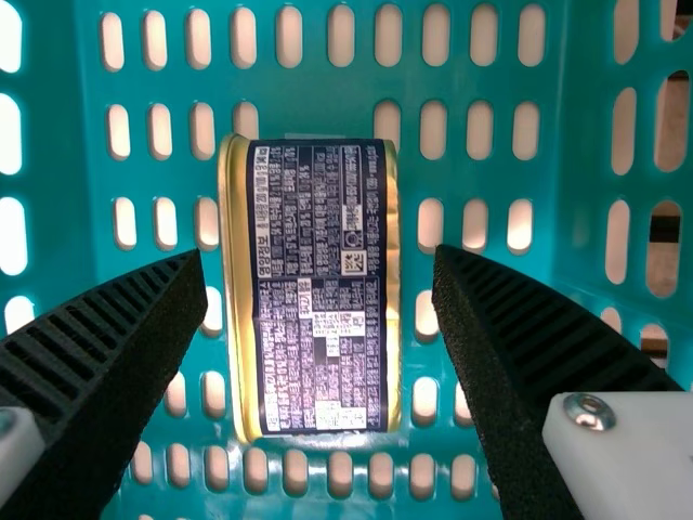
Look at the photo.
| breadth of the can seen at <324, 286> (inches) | 2.0 |
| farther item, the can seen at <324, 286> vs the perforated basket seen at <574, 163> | perforated basket |
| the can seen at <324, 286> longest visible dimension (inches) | 3.5 |
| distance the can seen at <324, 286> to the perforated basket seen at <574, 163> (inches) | 4.3 |
